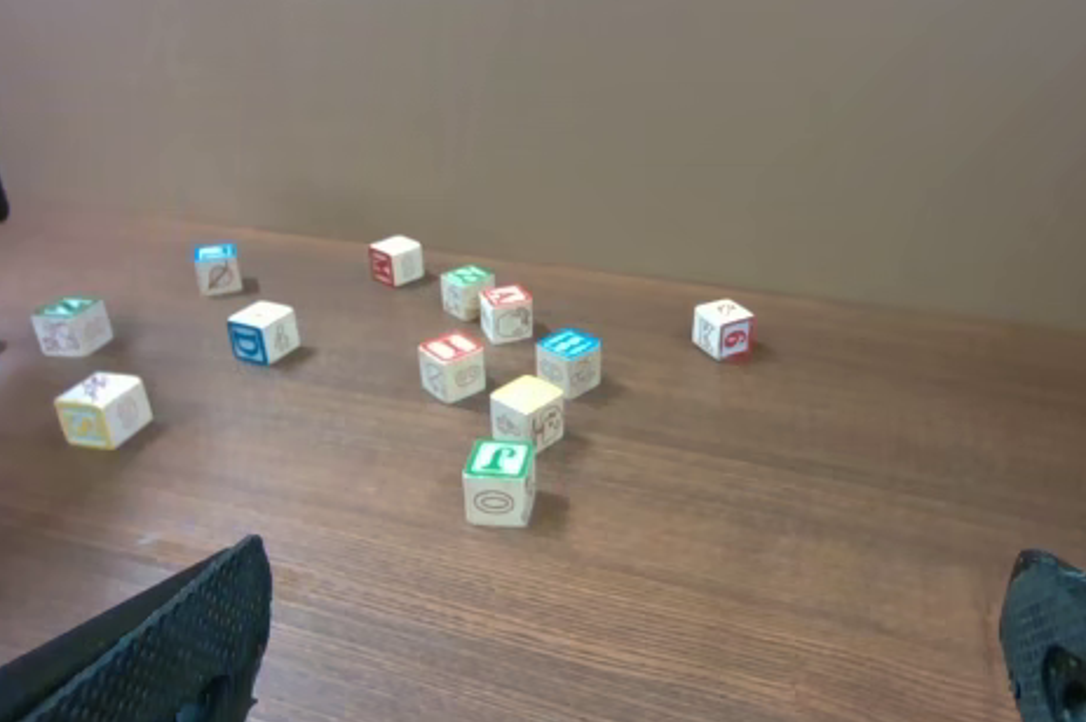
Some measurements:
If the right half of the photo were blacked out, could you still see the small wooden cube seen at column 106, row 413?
yes

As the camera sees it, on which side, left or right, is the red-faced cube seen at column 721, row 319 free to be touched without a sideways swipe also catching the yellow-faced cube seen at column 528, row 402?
right

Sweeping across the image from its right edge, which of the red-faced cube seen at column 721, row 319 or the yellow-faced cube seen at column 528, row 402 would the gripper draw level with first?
the red-faced cube

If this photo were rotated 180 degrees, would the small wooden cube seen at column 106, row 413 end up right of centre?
yes

